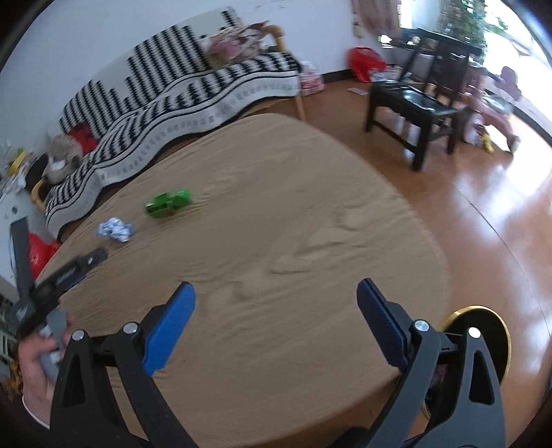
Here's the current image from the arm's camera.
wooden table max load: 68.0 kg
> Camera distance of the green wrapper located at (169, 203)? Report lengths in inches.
11.0 inches
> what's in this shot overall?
A gripper's view over a mostly bare wooden table with two small crumpled items on it, in a room with a covered sofa and a dark chair on a tiled floor.
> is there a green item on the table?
Yes, a small green item is near the table's far left edge.
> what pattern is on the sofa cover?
It has a black-and-white pattern of stripes and zigzags.
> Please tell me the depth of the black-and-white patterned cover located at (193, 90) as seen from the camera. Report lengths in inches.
28.7 inches
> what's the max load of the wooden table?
68.0 kg
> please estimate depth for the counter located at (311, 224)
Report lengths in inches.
9.1 inches
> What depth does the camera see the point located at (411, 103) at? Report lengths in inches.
26.3 inches
